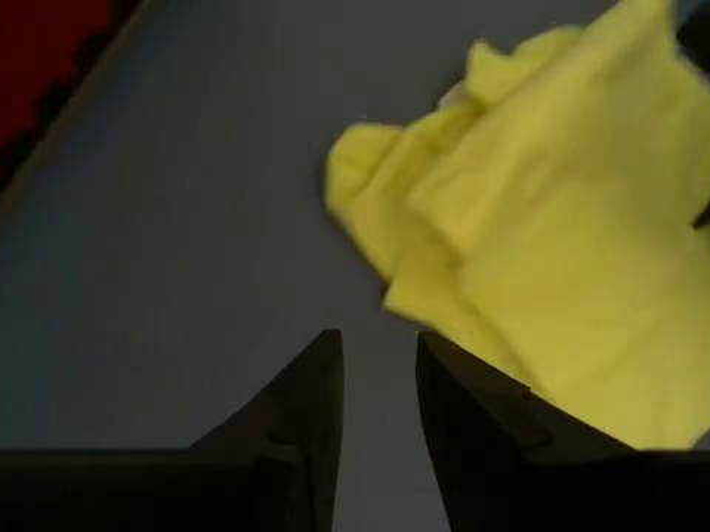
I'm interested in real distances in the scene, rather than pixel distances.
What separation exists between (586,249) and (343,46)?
0.21 meters

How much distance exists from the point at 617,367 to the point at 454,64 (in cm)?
22.7

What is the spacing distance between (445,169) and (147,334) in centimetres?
20.1

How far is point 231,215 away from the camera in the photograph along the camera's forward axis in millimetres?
292

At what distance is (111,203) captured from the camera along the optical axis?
0.925 feet

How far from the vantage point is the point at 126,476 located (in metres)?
0.03

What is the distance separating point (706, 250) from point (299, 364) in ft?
1.09

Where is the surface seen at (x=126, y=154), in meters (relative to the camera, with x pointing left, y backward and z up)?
(0.138, -0.287, 0.068)

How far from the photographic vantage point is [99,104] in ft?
0.94

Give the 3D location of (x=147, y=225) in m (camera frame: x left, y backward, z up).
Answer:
(0.124, -0.284, 0.024)

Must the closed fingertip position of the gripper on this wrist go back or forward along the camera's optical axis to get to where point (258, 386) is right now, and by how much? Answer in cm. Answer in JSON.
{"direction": "forward", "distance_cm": 17.2}

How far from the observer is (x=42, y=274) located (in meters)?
0.27

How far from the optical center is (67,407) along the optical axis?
26.4 centimetres

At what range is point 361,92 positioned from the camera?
315 millimetres

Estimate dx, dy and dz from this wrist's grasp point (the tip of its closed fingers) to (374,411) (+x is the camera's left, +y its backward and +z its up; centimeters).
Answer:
(-0.4, -18.1, -6.8)

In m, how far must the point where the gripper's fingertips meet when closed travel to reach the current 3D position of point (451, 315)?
0.19

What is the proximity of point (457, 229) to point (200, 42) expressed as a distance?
0.20 m

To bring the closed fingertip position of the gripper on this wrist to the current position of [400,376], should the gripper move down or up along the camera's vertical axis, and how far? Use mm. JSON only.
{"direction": "down", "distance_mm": 48}

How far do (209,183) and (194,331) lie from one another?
0.296ft

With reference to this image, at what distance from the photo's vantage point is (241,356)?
0.926 ft

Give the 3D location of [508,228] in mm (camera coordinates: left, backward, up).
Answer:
(-93, -294, 23)

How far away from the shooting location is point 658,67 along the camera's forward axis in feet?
1.03
